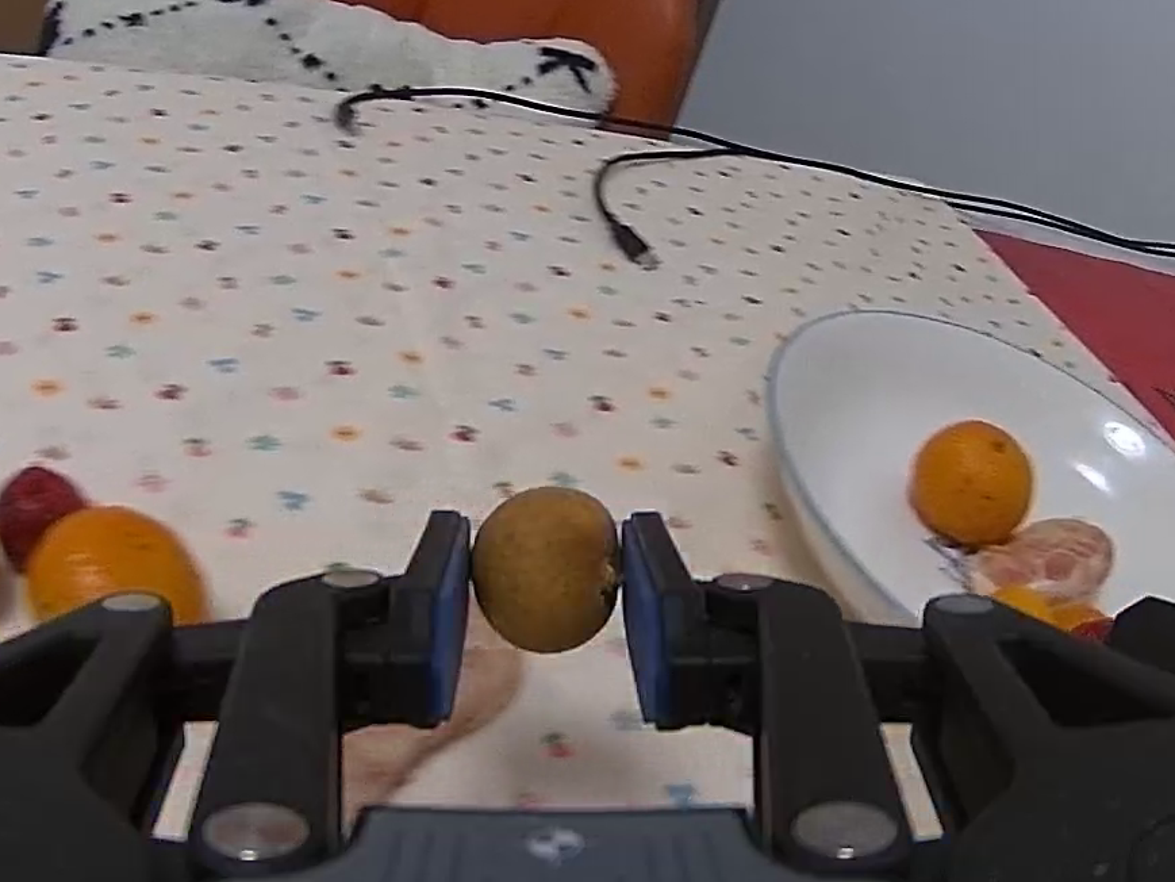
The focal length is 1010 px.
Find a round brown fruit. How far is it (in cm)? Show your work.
Location: (546, 568)
Opposite edges: (545, 487), (545, 654)
Size in pixels = 654 − 487 = 167 px
Physical size ≈ 2.5 cm
Distance = focal length × physical size ÷ size in pixels = 1010 × 2.5 ÷ 167 = 15.1 cm
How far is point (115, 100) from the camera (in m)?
0.427
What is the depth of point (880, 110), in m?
1.403
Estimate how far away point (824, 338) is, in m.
0.343
